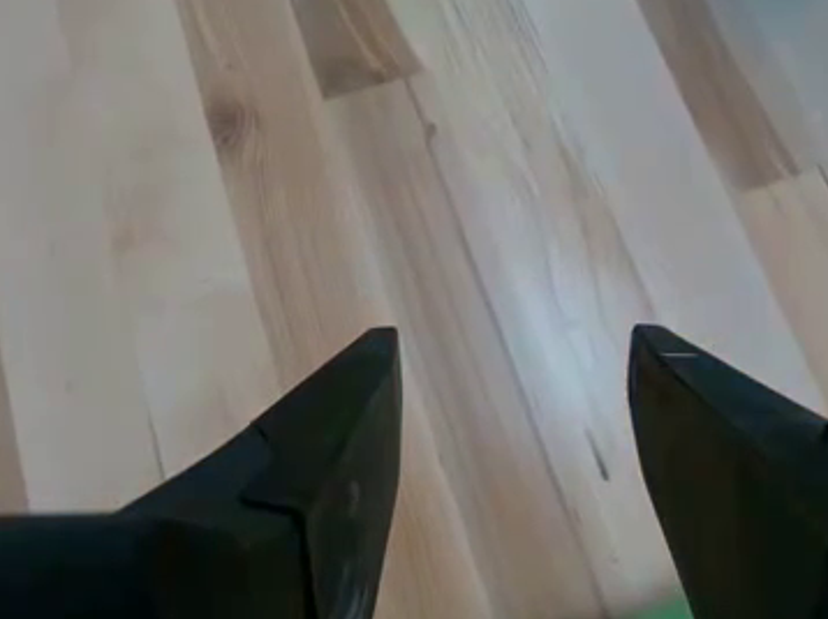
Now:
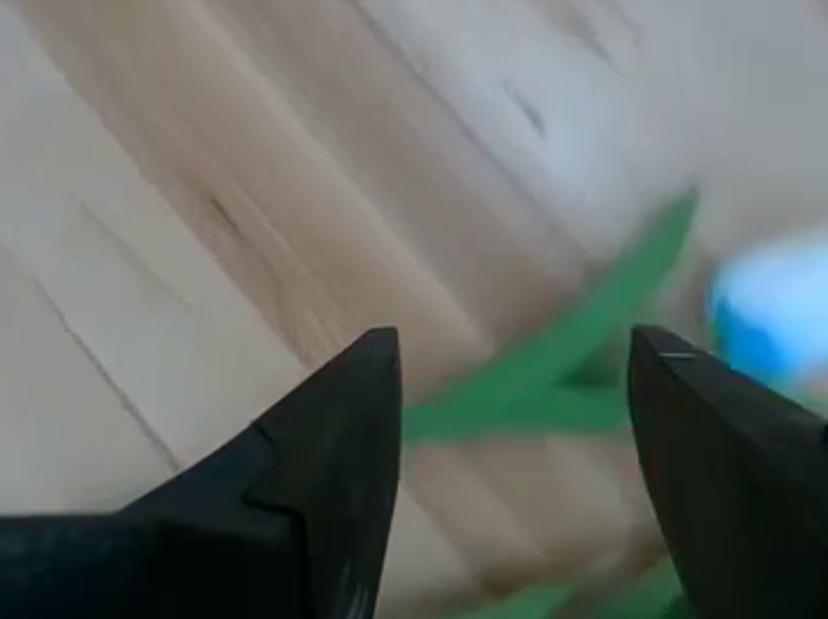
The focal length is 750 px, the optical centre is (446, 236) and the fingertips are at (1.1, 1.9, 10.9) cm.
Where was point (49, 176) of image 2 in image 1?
[203, 357]
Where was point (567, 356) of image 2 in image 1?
out of view
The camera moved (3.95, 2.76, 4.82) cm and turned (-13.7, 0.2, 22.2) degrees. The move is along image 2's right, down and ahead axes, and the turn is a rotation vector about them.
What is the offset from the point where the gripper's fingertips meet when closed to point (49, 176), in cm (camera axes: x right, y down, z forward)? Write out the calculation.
Same point in image 1: (203, 357)
Lens distortion: small
Corrected for the turn = (203, 357) rotated by (13.7, -0.2, -22.2) degrees = (234, 262)
Disparity in x = 234 - 49 = 185 px
Pixels from centre = 234 - 446 = -212 px
Depth = (focal length * move right - pixels from centre * move ahead) / disparity = (750 * 3.95 - (-212) * 4.82) / 185 = (2962.5 - (-1021.84)) / 185 = 3984.34 / 185 = 21.5 cm
Right of the camera = (x - centre x) * depth / focal length = (49 - 446) * 21.5 / 750 = -11.4 cm
Down from the camera = (y - centre y) * depth / focal length = (176 - 236) * 21.5 / 750 = -1.7 cm
From the fingertips = (right, down, depth) - fingertips = (-11.4, -1.7, 21.5) - (1.1, 1.9, 10.9) = (-12.5, -3.6, 10.6) cm
Between the fingers? no
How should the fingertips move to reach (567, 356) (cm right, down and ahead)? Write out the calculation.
Same point in image 1: out of view, so can't triangulate
Depth ~ 19.3 cm
Right of the camera = (x - centre x) * depth / focal length = (567 - 446) * 19.3 / 750 = 3.1 cm
Down from the camera = (y - centre y) * depth / focal length = (356 - 236) * 19.3 / 750 = 3.1 cm
From the fingertips = (right, down, depth) - fingertips = (3.1, 3.1, 19.3) - (1.1, 1.9, 10.9) = (2.0, 1.2, 8.4) cm
Between the fingers? no
